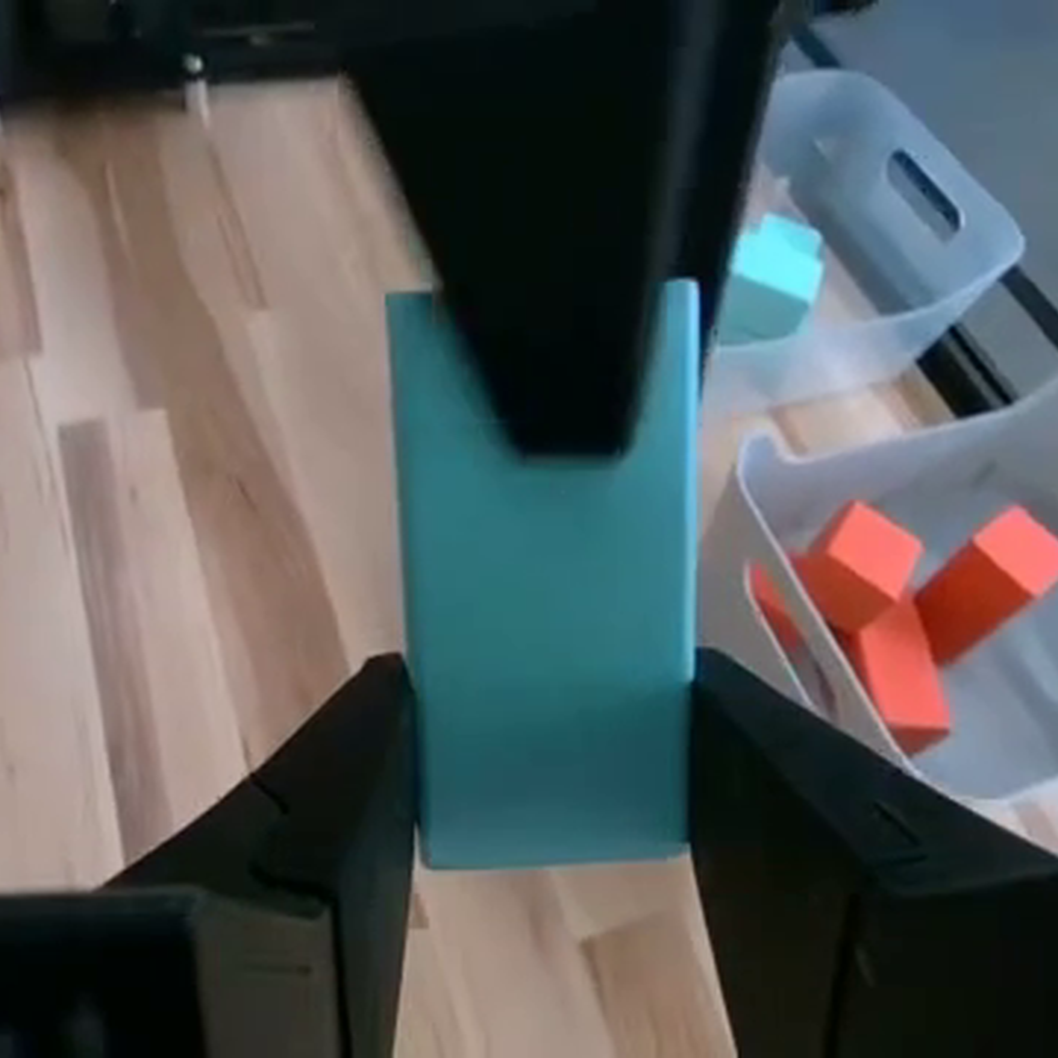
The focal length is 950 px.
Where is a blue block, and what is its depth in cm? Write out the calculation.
Pixel: (545, 542)
Opposite edges: (405, 583), (690, 571)
Size in pixels = √((690 - 405)² + (583 - 571)²) = 285 px
True size ≈ 2.9 cm
Distance from the camera = focal length · true size / size in pixels = 950 · 2.9 / 285 = 9.7 cm
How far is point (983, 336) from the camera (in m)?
0.489
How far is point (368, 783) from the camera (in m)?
0.074
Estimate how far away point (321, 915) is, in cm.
5.9
